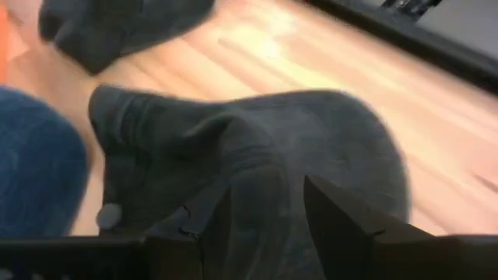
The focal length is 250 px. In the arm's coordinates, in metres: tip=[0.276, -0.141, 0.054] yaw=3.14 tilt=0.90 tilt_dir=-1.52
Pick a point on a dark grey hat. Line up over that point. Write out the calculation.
Dark grey hat: pixel (264, 194)
Where the gripper would land: (271, 217)
Offset right in the picture ~ -0.004 m
Offset up in the picture ~ 0.014 m
Picture right, in the arm's axes = (cos(yaw), sin(yaw)) = (cos(3.14), sin(3.14)) = (-1.000, 0.002)
Picture up, in the arm's axes = (-sin(yaw), cos(yaw)) = (-0.002, -1.000)
Move = offset right * picture right + offset up * picture up = -0.004 * (-1.000, 0.002) + 0.014 * (-0.002, -1.000) = (0.004, -0.014) m
Target = tip + move = (0.276, -0.141) + (0.004, -0.014) = (0.280, -0.155) m
Length of the move = sqrt(0.004**2 + (-0.014)**2) = 0.015 m
Lined up before the move (within 0.02 m)? 0.015 < 0.02, so yes
